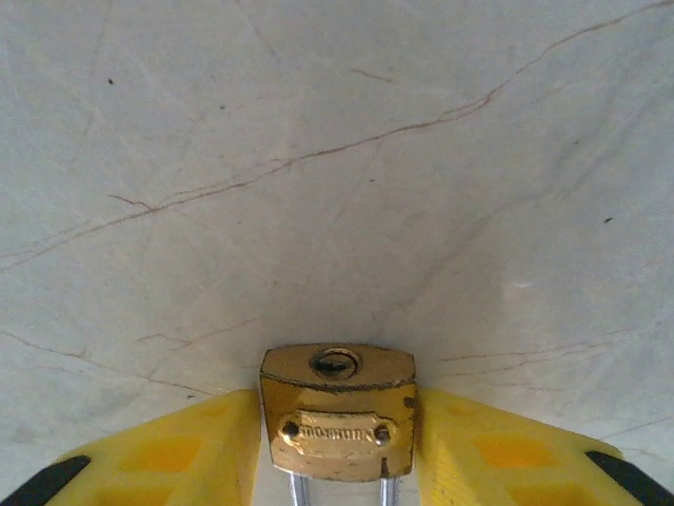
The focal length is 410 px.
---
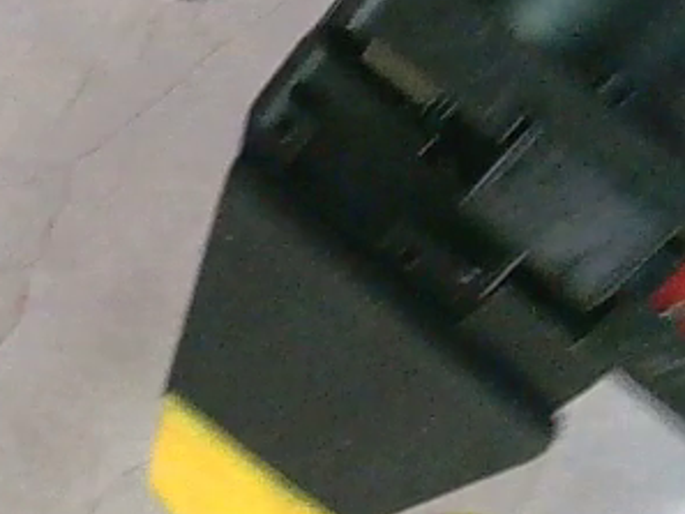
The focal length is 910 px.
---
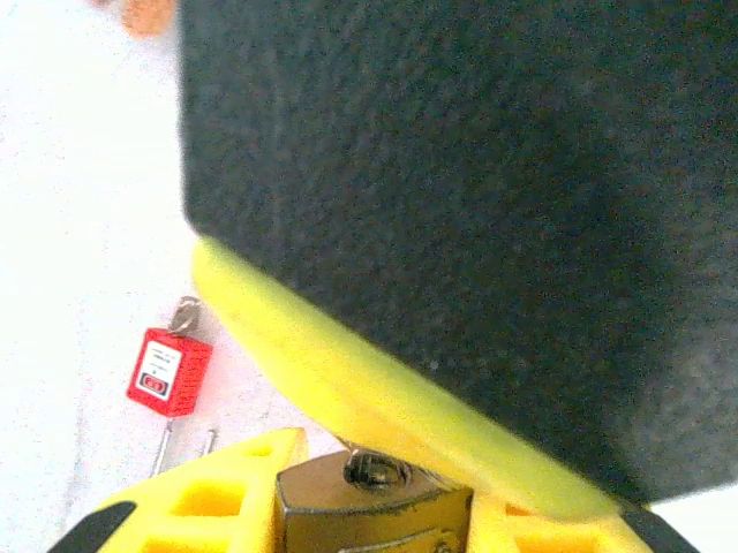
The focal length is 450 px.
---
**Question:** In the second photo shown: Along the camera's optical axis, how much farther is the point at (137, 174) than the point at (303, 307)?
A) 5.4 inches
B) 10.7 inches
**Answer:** A

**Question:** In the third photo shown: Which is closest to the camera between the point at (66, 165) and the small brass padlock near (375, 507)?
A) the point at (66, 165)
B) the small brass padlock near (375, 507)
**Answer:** B

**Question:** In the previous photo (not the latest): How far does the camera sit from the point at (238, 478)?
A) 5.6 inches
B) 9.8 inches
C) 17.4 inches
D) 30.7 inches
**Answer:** A

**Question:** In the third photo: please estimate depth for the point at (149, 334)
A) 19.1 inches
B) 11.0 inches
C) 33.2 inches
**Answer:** B

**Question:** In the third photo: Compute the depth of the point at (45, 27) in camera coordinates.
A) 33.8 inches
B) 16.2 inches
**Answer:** B

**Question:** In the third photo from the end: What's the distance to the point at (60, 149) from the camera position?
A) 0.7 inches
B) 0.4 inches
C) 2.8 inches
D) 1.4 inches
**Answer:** C

